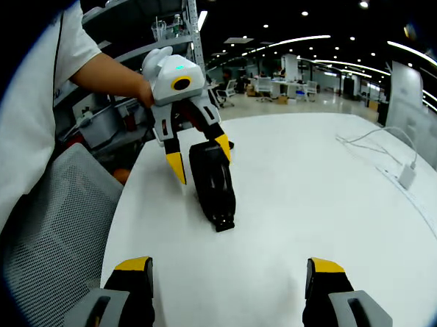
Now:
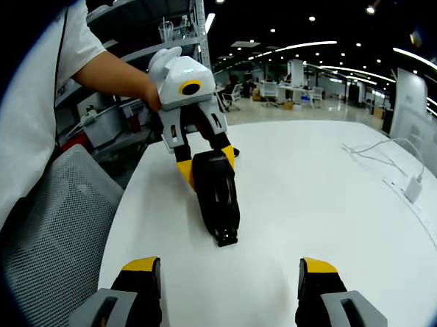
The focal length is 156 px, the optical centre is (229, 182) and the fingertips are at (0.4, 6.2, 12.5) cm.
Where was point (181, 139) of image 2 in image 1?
[171, 132]
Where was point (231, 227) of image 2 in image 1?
[227, 212]
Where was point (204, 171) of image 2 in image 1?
[199, 160]
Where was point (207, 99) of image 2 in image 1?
[199, 93]
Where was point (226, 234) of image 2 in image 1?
[224, 220]
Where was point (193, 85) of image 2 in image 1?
[184, 81]
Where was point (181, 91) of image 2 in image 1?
[173, 87]
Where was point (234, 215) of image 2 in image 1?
[230, 200]
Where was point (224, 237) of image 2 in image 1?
[221, 222]
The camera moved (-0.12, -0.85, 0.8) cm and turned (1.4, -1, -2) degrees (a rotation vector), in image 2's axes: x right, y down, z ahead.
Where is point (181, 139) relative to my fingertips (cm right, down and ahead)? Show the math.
In image 1: (171, 132)
Lens distortion: small
Without the rotation = (171, 132) rotated by (-1.4, 1, 2) degrees = (176, 135)
Disparity in x = 176 - 181 = -5 px, too small to triangulate
Depth by eye ≈ 20.7 cm
Right of the camera ≈ -6.8 cm
Down from the camera ≈ -6.1 cm
From the fingertips = (right, down, depth) - fingertips = (-6.8, -6.1, 20.7) - (0.4, 6.2, 12.5) = (-7.2, -12.3, 8.2) cm
Would the fingertips close on that exact spot? no
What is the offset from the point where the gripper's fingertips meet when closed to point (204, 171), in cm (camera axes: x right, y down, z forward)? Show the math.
In image 1: (199, 160)
Lens distortion: small
Without the rotation = (199, 160) rotated by (-1.4, 1, 2) degrees = (203, 163)
Disparity in y = 163 - 171 = -8 px, too small to triangulate
Depth by eye ≈ 17.7 cm
Right of the camera = (x - centre x) · depth / focal length = (204 - 229) · 17.7 / 156 = -2.8 cm
Down from the camera = (y - centre y) · depth / focal length = (171 - 182) · 17.7 / 156 = -1.2 cm
From the fingertips = (right, down, depth) - fingertips = (-2.8, -1.2, 17.7) - (0.4, 6.2, 12.5) = (-3.2, -7.4, 5.2) cm
Would the fingertips close on that exact spot? no
